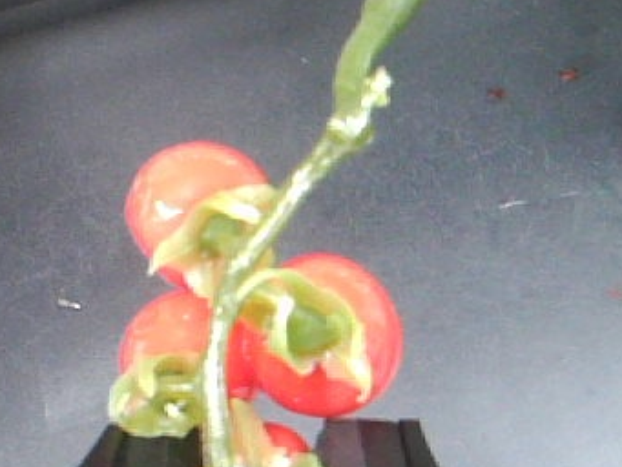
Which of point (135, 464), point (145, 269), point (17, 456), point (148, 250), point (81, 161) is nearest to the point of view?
point (135, 464)

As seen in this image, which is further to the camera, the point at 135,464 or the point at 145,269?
the point at 145,269

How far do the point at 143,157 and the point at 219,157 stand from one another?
1.524ft

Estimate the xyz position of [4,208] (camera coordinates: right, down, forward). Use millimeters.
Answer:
(-204, -16, 590)

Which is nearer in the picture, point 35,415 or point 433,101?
point 35,415

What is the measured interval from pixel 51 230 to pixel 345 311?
0.487m

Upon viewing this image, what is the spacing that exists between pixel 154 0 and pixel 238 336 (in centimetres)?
58.6

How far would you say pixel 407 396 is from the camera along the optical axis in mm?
496

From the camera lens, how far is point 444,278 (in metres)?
0.529

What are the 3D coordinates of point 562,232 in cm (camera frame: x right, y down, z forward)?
(14.6, 0.0, 53.7)

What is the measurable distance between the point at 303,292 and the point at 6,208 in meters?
0.513

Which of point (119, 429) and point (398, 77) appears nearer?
point (119, 429)

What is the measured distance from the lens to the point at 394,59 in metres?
0.615

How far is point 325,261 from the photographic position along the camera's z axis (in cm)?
13.1

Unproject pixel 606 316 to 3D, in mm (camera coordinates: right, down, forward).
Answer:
(162, 46, 509)

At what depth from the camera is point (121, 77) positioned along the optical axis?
24.97 inches

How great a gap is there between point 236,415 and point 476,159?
0.477 m

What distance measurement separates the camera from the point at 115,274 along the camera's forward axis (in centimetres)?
55.6

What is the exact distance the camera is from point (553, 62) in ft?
1.963

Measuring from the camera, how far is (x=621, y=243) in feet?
1.738

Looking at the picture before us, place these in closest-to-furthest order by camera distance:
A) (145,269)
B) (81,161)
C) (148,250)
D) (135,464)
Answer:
(135,464), (148,250), (145,269), (81,161)

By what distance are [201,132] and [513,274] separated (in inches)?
8.84

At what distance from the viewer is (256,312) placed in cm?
11.7
